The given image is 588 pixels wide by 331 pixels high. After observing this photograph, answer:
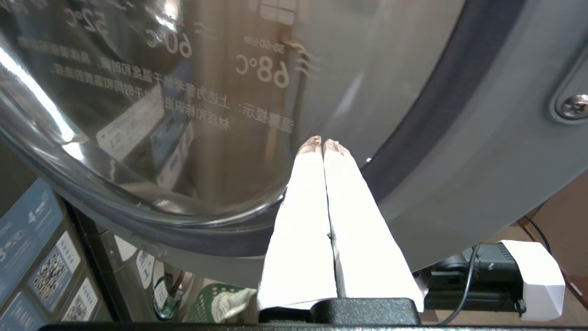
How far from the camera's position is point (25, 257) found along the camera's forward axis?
1.530ft

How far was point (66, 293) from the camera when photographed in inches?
22.66

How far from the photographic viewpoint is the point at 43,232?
0.512 metres

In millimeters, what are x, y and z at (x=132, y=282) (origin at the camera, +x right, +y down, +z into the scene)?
(-450, 314, 824)

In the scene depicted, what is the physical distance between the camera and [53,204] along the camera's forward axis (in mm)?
546

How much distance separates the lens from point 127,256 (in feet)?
2.577

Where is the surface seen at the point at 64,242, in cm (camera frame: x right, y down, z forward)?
(-44.2, 14.1, 57.0)

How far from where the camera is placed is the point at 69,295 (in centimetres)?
58.2

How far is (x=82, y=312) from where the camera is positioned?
24.99 inches

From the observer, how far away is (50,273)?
1.722 ft

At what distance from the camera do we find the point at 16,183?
0.457 meters

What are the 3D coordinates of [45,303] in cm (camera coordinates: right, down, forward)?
(-42.8, 22.9, 51.1)
